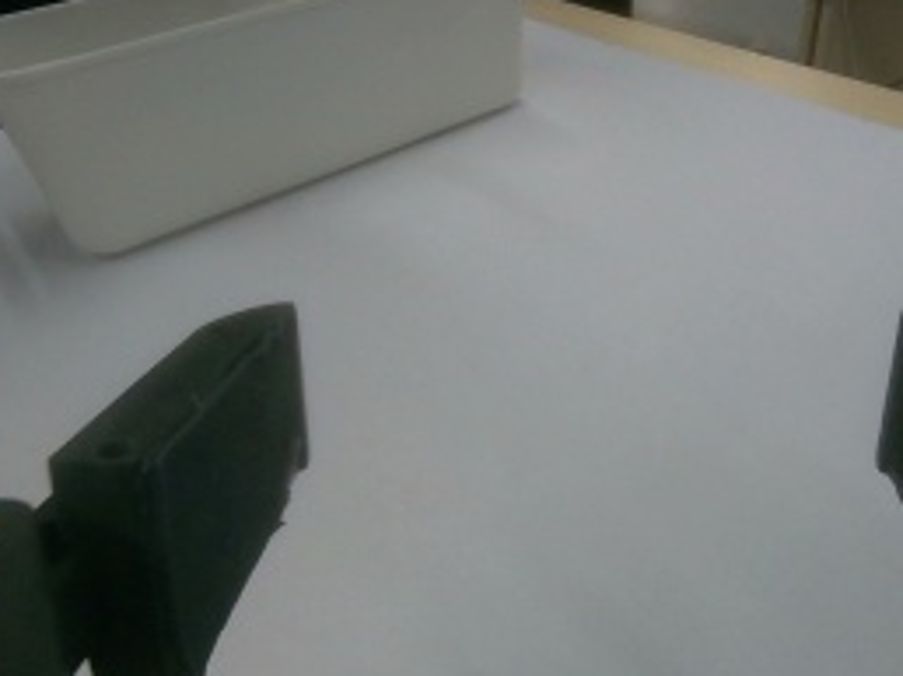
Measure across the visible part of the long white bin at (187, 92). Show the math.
True span ~ 25.8 cm
Edge pixels: (14, 144), (520, 31)
Span in the image = sqrt((520 - 14)**2 + (144 - 31)**2) = 518 px
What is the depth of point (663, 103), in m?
0.462
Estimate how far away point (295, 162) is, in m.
0.391
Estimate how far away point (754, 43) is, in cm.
231.1
